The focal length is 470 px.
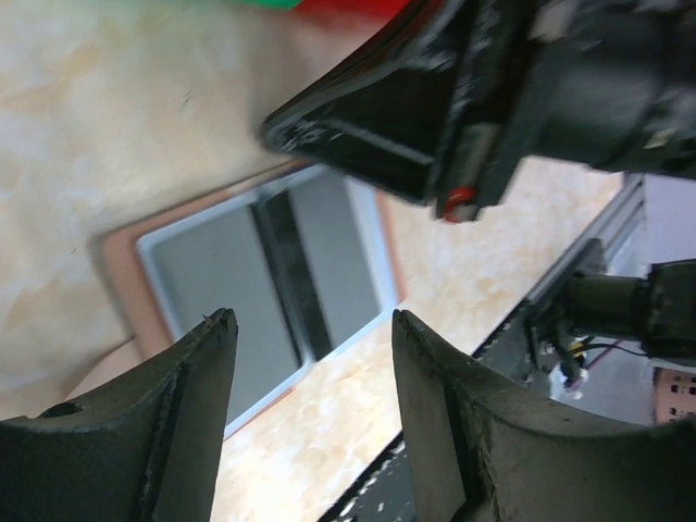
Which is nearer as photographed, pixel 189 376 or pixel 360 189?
pixel 189 376

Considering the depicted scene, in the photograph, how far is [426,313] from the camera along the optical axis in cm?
32.8

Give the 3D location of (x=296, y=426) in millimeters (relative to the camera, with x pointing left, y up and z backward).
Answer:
(28, -87, -245)

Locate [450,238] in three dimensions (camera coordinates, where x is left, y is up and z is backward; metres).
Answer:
(-0.073, 0.016, -0.345)

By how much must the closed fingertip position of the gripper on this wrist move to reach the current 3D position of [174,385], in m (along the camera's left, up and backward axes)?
(0.021, -0.004, 0.064)

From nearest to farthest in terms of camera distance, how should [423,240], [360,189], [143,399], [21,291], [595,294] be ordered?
1. [143,399]
2. [21,291]
3. [360,189]
4. [423,240]
5. [595,294]

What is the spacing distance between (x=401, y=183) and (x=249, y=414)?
0.126 meters

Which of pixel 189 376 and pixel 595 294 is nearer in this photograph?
pixel 189 376

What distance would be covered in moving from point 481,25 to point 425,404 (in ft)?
0.360

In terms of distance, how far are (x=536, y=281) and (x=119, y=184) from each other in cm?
39.4

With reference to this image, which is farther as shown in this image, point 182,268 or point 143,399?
point 182,268

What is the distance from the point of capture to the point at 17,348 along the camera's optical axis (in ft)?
0.491

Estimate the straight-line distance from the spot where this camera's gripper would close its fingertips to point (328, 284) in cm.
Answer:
9.4

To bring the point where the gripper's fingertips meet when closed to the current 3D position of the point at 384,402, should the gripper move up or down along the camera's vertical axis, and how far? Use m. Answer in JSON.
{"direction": "down", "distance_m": 0.071}

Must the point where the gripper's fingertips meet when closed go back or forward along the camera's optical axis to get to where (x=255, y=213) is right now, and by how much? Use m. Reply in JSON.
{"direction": "forward", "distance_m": 0.059}

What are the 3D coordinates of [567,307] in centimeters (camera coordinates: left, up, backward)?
(-21.5, -4.6, -47.9)

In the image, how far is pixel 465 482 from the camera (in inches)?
3.17

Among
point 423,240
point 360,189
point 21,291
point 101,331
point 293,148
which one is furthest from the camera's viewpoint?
point 423,240

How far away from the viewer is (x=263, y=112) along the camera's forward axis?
218 mm

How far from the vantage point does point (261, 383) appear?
21.6 cm

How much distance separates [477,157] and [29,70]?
0.155 m

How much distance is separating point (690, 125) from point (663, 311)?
0.320 meters

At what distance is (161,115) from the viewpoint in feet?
0.596

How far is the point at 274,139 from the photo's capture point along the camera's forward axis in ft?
0.679

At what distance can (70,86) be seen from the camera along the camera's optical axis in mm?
157

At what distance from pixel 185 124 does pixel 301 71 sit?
0.073 meters

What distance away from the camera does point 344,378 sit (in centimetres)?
27.0
